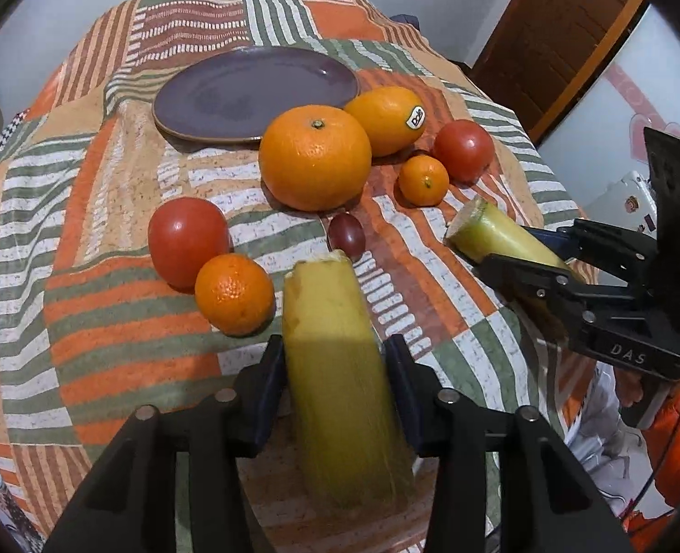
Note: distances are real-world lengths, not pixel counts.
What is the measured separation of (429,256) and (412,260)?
1.1 cm

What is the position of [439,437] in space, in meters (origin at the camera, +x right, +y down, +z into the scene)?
(0.027, 0.044, 0.064)

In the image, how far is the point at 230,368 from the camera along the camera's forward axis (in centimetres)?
11.1

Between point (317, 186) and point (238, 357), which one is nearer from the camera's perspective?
point (238, 357)

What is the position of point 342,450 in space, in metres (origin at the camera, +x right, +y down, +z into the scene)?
(0.001, 0.058, 0.081)

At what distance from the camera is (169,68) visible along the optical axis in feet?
0.763

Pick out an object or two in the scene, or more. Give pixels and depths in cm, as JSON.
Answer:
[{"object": "purple plate", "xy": [256, 94], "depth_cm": 20.8}, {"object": "dark grape", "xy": [346, 234], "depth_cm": 14.3}]

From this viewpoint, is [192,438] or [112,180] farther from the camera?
[112,180]

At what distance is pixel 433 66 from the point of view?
0.312m

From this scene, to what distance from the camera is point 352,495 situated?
0.075 meters

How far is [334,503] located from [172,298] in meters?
0.121

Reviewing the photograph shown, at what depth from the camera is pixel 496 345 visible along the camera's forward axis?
0.404 feet

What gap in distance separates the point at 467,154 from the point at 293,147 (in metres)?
0.125

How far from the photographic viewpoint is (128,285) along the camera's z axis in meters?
0.123

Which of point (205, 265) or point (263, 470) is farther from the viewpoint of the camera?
point (205, 265)

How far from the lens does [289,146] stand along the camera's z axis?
5.18 inches

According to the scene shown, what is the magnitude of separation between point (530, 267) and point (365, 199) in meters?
0.109

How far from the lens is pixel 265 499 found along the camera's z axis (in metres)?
0.086
